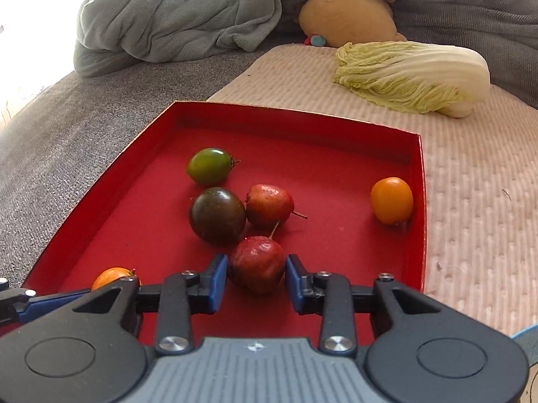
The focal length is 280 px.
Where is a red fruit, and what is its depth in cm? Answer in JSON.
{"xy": [257, 262], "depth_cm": 13.2}
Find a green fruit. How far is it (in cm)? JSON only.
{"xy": [210, 166], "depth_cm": 21.5}
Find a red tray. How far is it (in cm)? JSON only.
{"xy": [131, 220], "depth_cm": 21.7}
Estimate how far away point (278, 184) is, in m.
0.221
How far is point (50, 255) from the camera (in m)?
0.167
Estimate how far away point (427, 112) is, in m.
0.266
